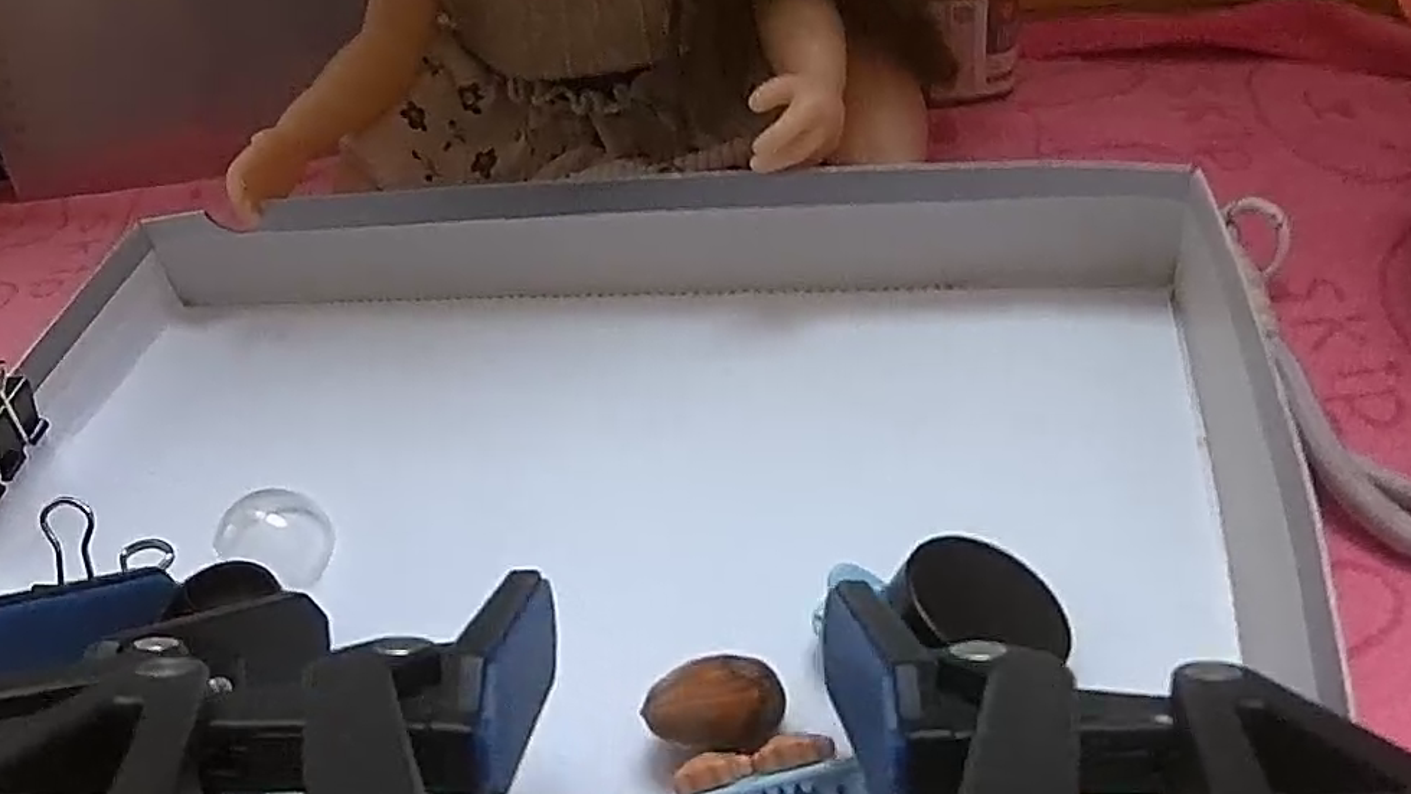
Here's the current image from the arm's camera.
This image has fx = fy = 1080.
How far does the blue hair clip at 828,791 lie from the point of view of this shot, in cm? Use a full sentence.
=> Seen from the camera, the blue hair clip at 828,791 lies at a depth of 16.1 centimetres.
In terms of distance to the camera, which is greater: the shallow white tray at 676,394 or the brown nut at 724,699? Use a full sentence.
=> Checking the shallow white tray at 676,394 against the brown nut at 724,699, the farther from the camera turns out to be the shallow white tray.
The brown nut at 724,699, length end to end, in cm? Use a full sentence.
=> At its longest, the brown nut at 724,699 measures roughly 2.4 centimetres.
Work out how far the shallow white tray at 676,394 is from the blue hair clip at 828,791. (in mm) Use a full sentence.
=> The 3D distance between the shallow white tray at 676,394 and the blue hair clip at 828,791 comes to 111 millimetres.
